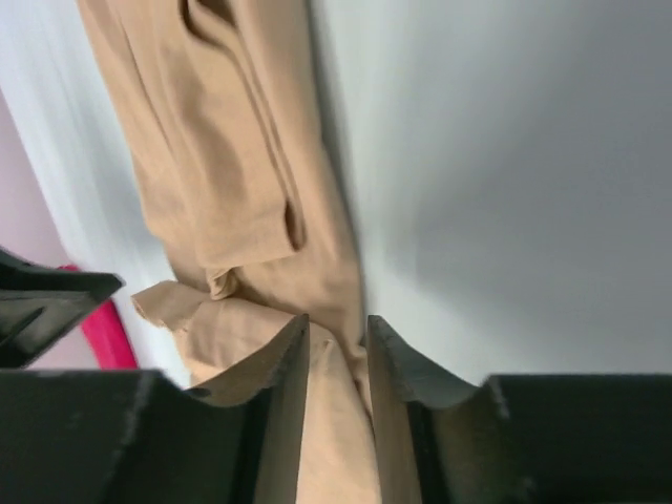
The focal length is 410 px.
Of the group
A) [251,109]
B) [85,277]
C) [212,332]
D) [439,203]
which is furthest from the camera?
[85,277]

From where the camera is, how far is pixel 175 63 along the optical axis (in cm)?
19.1

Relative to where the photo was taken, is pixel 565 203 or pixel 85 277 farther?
pixel 85 277

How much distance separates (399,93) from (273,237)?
0.302 feet

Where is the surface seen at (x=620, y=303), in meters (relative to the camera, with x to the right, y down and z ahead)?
(0.075, 0.013, 0.109)

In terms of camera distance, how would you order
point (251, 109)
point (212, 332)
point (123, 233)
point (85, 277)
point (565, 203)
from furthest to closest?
point (123, 233) → point (85, 277) → point (212, 332) → point (251, 109) → point (565, 203)

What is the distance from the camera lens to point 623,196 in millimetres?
98

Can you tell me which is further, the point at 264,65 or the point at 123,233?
the point at 123,233

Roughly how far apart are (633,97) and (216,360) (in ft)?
0.740

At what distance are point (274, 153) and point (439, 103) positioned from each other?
0.078 meters

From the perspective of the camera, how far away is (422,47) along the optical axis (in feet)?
0.387

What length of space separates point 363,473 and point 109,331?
1.683 ft

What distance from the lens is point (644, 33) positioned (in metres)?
0.083

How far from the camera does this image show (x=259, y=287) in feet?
0.774

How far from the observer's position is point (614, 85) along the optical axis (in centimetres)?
9.0

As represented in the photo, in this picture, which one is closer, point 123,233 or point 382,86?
point 382,86

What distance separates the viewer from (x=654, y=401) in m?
0.032

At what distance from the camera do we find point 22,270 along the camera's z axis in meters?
0.299

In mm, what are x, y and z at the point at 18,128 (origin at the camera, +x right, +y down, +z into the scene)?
(-476, -186, 600)

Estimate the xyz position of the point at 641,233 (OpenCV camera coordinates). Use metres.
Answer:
(0.073, -0.005, 0.099)

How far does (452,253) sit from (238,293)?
6.09 inches

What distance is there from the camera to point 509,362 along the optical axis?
0.472ft

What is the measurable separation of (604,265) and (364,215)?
83 millimetres
